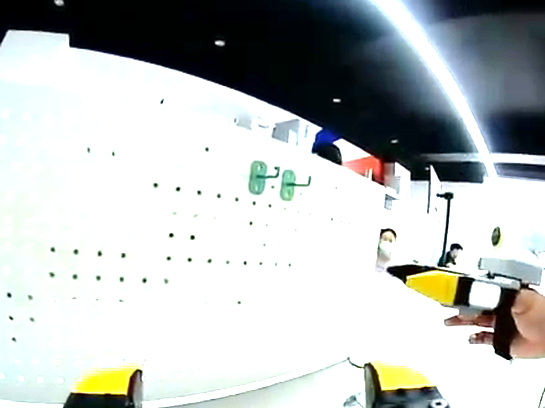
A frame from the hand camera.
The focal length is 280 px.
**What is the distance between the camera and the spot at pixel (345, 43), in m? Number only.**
2.33

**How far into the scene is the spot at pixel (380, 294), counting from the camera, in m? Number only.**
1.26

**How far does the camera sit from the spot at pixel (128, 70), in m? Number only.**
2.34

